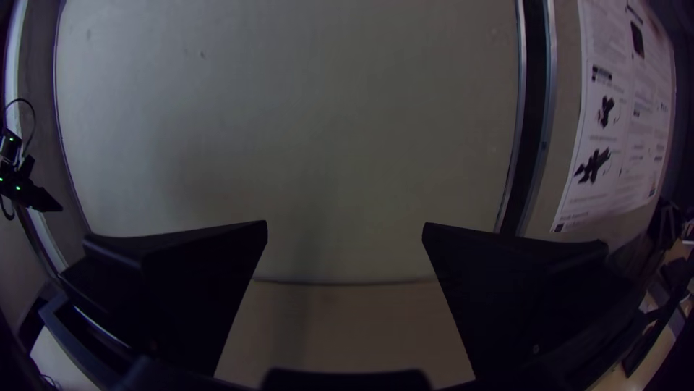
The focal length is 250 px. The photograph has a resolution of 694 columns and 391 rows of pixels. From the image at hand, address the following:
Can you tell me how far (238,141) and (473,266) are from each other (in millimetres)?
491

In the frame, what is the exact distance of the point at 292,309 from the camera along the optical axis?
0.498 m

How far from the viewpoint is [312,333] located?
43.7 centimetres

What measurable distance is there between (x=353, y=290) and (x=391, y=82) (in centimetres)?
48.1

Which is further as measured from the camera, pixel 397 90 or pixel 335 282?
pixel 335 282

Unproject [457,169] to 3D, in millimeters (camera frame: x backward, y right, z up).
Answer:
(-480, 233, -8)

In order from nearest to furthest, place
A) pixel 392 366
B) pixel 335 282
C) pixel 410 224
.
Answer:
pixel 392 366 < pixel 410 224 < pixel 335 282

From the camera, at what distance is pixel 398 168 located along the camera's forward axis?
48.3 centimetres

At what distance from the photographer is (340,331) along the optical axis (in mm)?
444

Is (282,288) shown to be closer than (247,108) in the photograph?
No

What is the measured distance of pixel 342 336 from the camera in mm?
431

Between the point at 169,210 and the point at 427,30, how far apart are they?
0.746 m

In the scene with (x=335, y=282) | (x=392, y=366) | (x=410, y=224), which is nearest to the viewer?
(x=392, y=366)

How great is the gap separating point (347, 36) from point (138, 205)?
73.2 centimetres

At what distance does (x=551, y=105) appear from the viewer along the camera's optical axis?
0.404 meters

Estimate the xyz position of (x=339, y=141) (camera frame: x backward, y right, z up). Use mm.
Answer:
(-470, -12, 45)

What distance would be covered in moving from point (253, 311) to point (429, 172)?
507 mm

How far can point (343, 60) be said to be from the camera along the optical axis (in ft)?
1.374

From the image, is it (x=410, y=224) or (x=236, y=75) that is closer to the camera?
(x=236, y=75)

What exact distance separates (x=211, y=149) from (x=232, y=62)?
0.626ft

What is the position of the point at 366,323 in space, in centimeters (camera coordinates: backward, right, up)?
(-46.2, 4.4, -34.4)

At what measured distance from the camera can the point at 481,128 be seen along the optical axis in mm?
449

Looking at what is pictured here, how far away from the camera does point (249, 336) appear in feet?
1.355
